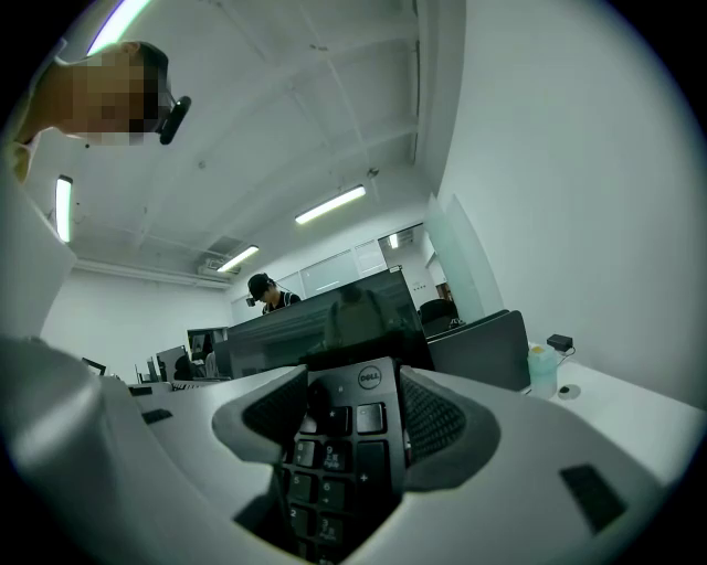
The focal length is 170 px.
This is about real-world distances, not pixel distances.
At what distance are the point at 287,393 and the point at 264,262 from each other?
4040mm

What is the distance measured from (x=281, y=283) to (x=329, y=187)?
7.226 ft

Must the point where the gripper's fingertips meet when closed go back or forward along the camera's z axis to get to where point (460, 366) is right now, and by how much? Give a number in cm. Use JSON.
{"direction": "forward", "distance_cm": 25.0}

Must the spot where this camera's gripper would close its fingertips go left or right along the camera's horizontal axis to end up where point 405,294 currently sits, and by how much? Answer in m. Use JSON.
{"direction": "right", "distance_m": 0.127}

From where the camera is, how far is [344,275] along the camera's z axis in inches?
119.21

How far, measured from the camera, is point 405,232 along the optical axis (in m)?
3.092

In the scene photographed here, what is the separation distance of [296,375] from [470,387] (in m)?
0.097

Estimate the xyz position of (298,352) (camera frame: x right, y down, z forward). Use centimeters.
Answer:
(-13.3, 17.0, 39.7)

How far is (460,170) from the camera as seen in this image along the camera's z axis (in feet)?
4.663

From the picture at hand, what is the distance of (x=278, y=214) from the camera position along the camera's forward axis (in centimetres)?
319.3

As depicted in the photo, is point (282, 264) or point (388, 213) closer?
point (388, 213)

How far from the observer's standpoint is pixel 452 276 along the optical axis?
2249 millimetres

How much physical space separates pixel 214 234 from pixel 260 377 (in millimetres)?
3940

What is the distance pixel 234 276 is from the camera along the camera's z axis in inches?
150.63

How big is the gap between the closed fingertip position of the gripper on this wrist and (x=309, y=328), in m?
0.317

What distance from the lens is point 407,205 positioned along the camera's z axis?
2.780 meters

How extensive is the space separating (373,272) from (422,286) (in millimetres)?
1130

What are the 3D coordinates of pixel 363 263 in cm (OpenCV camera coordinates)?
(22.8, -40.5, 292.2)

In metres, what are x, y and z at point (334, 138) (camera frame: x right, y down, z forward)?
(-0.249, -2.177, 1.967)

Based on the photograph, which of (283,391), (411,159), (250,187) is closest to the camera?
(283,391)

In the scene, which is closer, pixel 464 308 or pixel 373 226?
pixel 464 308

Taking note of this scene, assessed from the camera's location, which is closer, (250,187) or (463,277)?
(463,277)

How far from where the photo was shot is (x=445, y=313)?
4.589ft

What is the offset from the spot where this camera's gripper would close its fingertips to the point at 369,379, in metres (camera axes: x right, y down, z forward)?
(0.019, 0.008, -0.007)

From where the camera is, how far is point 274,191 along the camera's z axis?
236.0 cm

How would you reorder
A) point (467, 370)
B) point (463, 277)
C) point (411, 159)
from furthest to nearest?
point (411, 159) → point (463, 277) → point (467, 370)

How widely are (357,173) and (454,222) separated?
196.2cm
